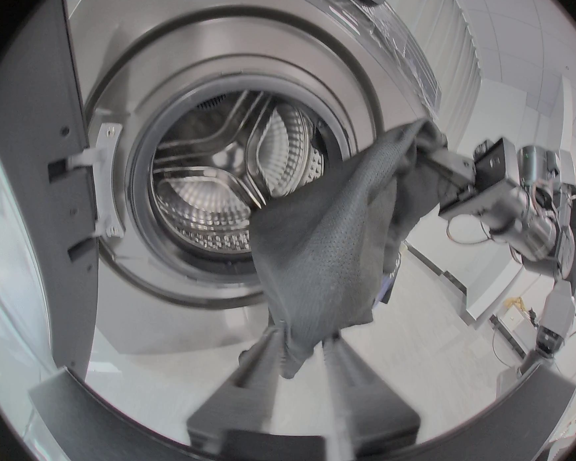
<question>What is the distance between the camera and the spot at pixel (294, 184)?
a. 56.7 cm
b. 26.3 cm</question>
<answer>a</answer>
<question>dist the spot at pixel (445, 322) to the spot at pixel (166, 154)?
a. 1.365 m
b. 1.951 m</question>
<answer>b</answer>
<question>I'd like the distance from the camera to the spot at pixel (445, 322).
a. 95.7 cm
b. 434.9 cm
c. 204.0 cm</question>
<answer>a</answer>
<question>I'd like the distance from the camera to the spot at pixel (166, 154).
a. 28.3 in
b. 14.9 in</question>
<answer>b</answer>
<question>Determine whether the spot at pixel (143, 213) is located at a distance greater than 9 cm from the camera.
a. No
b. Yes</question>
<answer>b</answer>
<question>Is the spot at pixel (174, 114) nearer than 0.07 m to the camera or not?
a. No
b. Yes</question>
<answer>a</answer>
